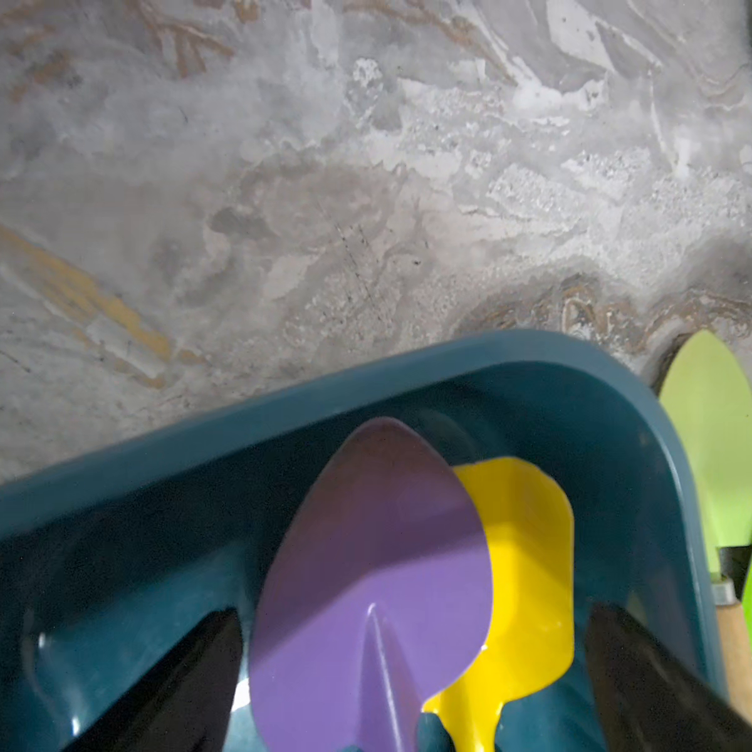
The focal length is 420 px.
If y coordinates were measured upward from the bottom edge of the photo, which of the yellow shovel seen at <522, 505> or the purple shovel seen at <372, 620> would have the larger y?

The yellow shovel

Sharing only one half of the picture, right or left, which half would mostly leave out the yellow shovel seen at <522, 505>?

Left

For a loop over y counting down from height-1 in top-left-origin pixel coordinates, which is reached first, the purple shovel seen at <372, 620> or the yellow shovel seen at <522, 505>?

The purple shovel

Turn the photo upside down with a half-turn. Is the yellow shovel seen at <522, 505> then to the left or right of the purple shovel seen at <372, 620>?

Left

